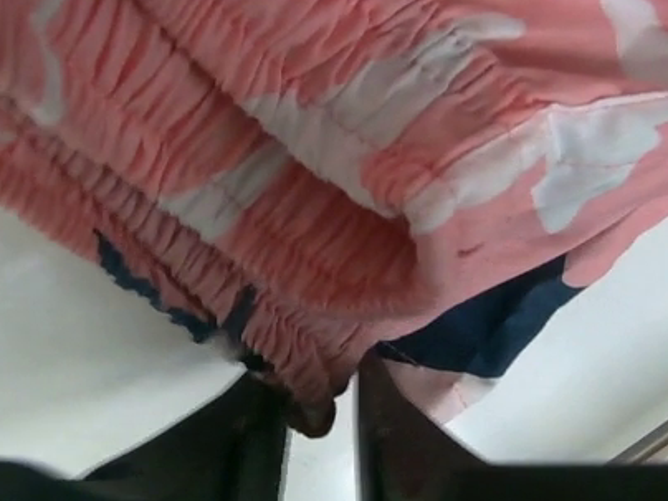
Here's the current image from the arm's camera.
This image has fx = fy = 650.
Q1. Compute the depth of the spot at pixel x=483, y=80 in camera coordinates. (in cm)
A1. 8.4 cm

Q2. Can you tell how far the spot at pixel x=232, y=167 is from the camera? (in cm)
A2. 8.8 cm

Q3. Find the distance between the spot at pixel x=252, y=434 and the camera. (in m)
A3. 0.089 m

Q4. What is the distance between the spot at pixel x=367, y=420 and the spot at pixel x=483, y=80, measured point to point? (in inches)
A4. 2.0 in

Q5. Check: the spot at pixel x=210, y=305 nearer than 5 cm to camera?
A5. No

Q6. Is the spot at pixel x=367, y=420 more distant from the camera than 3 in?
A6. Yes

